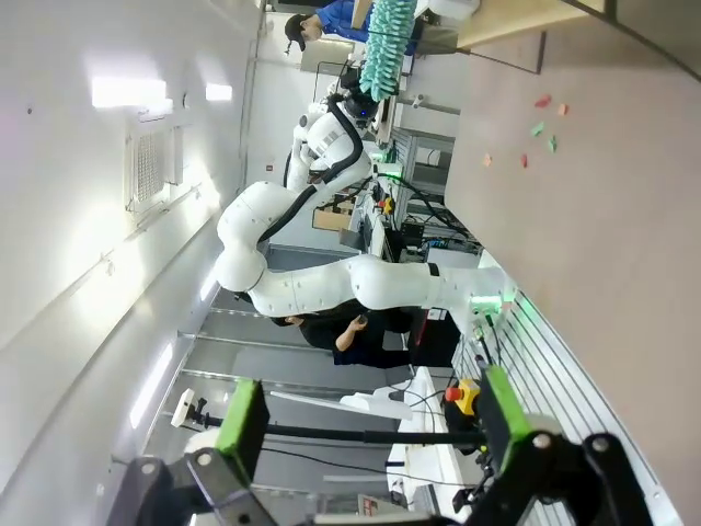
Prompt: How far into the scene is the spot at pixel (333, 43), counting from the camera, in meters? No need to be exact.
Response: 5.29 m.

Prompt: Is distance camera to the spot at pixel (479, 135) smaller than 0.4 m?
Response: No.

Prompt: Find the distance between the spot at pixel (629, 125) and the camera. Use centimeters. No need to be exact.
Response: 37 cm.

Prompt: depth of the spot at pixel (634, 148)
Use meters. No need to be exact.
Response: 0.37 m.

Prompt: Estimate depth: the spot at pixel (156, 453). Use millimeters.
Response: 2541 mm.

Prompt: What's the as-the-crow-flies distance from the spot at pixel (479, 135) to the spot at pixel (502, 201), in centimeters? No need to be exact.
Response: 23 cm.

